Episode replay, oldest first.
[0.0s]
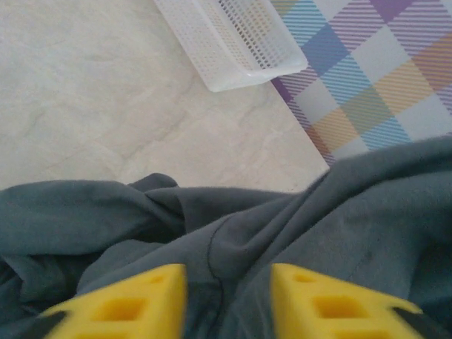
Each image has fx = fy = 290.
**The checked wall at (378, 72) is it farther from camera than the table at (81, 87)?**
yes

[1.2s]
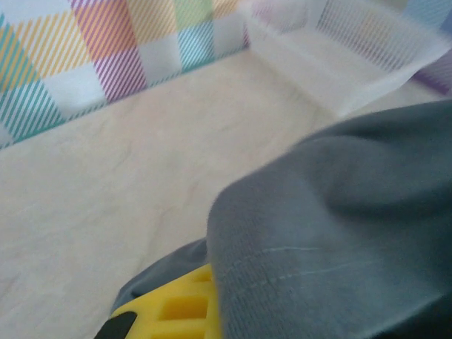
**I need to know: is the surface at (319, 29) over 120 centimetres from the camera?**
no

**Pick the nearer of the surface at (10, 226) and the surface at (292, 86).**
the surface at (10, 226)

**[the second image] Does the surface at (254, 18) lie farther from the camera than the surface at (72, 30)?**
yes

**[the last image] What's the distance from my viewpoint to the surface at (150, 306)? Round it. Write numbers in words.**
seven centimetres

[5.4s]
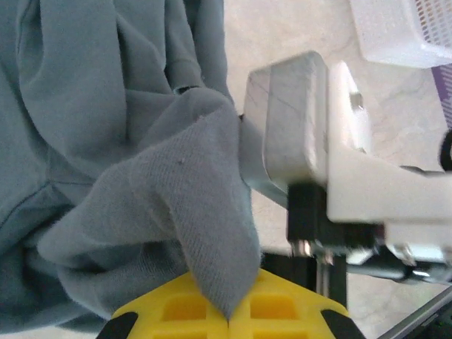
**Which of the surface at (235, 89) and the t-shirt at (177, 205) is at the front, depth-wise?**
the t-shirt at (177, 205)

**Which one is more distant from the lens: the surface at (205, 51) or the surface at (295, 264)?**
the surface at (205, 51)

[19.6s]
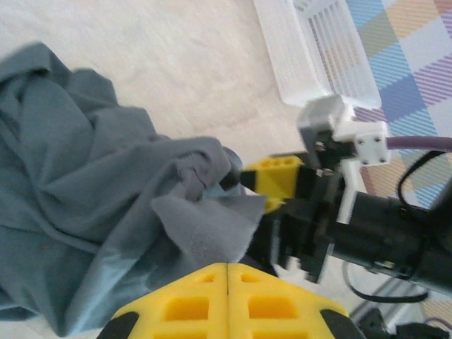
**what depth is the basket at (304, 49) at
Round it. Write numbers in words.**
fifty centimetres

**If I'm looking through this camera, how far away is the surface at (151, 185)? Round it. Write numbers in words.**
twenty-one centimetres

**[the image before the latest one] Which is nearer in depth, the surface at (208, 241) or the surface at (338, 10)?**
the surface at (208, 241)

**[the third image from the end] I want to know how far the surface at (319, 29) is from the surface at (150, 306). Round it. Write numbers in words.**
eighty centimetres

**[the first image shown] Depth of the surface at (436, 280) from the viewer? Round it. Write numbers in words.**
eleven centimetres

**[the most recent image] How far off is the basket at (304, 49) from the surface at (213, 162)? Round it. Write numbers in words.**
thirty-seven centimetres

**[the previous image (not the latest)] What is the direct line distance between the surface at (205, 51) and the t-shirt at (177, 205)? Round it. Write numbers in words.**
twenty-five centimetres

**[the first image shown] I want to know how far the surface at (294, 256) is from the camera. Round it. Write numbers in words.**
eleven centimetres

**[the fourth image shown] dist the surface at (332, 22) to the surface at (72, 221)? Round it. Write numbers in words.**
seventy-four centimetres

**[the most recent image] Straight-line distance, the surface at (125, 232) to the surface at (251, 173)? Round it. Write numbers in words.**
twelve centimetres

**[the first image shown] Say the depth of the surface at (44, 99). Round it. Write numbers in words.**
thirty-five centimetres

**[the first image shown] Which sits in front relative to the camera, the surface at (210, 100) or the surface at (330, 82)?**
the surface at (210, 100)

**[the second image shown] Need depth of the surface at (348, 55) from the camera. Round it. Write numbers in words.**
sixty-six centimetres

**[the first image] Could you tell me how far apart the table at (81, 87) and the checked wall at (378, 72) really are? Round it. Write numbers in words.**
sixty centimetres

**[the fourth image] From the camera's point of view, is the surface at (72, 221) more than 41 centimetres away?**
no

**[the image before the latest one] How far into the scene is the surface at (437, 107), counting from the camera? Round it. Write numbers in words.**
fifty-nine centimetres

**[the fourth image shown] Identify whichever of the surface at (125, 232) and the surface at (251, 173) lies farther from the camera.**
the surface at (251, 173)

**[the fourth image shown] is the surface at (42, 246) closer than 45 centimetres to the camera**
yes

